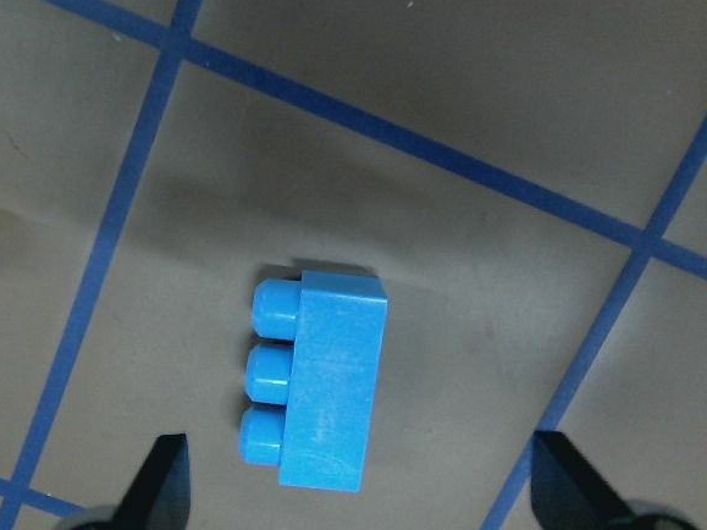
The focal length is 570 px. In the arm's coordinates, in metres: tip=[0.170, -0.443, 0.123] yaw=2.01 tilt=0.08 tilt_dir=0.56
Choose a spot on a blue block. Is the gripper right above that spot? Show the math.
Blue block: at (311, 384)
Where the gripper would land: (348, 340)
Error right in the picture ~ -0.016 m
Error up in the picture ~ -0.019 m
Picture right, in the arm's axes = (cos(yaw), sin(yaw)) = (cos(2.01), sin(2.01)) = (-0.425, 0.905)
Picture up, in the arm's axes = (-sin(yaw), cos(yaw)) = (-0.905, -0.425)
Move = error right * picture right + error up * picture up = -0.016 * (-0.425, 0.905) + (-0.019) * (-0.905, -0.425) = (0.024, -0.006) m
New position = tip + move = (0.170, -0.443) + (0.024, -0.006) = (0.194, -0.449) m
Distance to move = sqrt(0.024**2 + (-0.006)**2) = 0.025 m
Lined up (within 0.02 m)? 0.025 >= 0.02, so no
